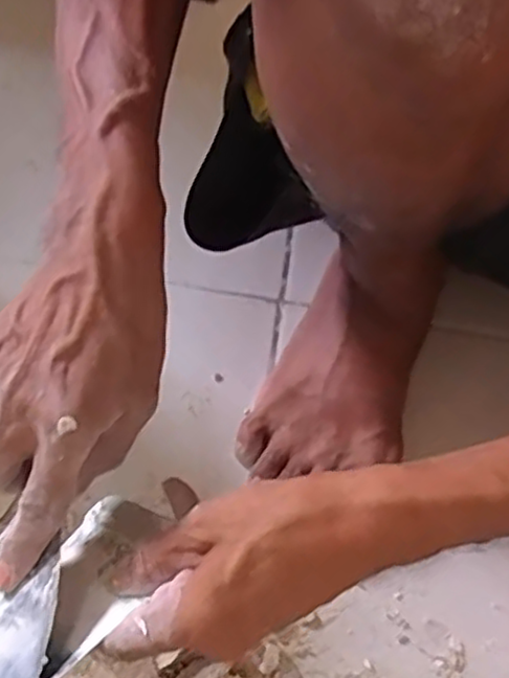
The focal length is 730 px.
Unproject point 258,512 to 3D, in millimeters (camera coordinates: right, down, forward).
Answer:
(1, 70, 293)

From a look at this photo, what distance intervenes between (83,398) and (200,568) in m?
0.084

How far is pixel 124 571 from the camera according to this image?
31.8cm

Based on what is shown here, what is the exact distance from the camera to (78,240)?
1.030 feet

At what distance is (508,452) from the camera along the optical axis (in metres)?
0.297

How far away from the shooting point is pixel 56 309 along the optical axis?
0.308 metres

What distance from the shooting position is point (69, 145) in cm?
33.6

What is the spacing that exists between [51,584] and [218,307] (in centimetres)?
29.2

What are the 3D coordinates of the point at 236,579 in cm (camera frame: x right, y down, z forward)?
(-0.7, 9.4, 27.7)

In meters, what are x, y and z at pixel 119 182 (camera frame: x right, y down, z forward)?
(-0.058, -0.063, 0.319)

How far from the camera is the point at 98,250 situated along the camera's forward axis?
1.017 ft

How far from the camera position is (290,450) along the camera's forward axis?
1.609 feet

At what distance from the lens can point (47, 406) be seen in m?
0.293

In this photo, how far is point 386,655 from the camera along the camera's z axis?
1.486ft
